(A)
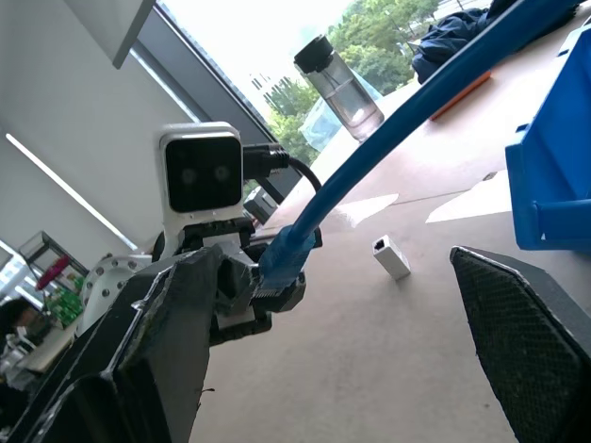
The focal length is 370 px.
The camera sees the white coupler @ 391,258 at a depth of 12.2 inches.
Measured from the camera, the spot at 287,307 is 7.9 inches away.
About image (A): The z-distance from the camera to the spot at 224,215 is 8.4 inches.
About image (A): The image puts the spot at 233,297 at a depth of 6.0 inches.
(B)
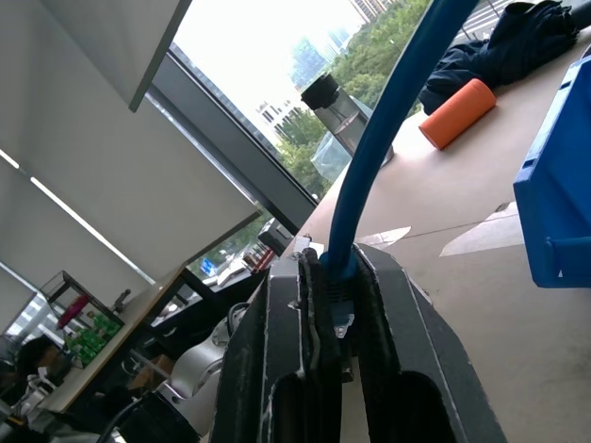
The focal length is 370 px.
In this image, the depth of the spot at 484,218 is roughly 13.4 inches.
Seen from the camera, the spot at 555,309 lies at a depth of 8.9 inches.
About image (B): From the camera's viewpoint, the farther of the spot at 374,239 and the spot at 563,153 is the spot at 374,239.
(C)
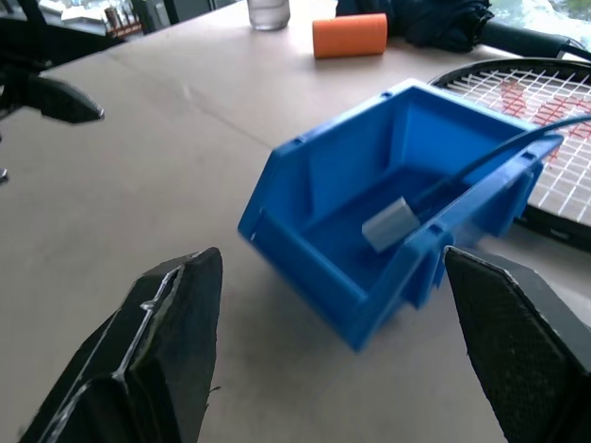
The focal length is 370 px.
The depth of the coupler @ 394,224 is 9.9 inches.
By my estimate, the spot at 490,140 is 10.0 inches from the camera.
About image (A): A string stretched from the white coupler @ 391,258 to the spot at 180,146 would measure 7.8 inches.
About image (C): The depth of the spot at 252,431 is 7.8 inches.
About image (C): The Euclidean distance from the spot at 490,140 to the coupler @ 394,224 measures 3.5 inches.
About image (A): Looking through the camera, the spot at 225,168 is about 7.9 inches away.
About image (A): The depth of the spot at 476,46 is 2.4 inches.
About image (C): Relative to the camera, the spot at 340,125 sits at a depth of 9.8 inches.
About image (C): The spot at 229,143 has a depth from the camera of 15.5 inches.
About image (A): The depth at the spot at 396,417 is 9.1 inches.
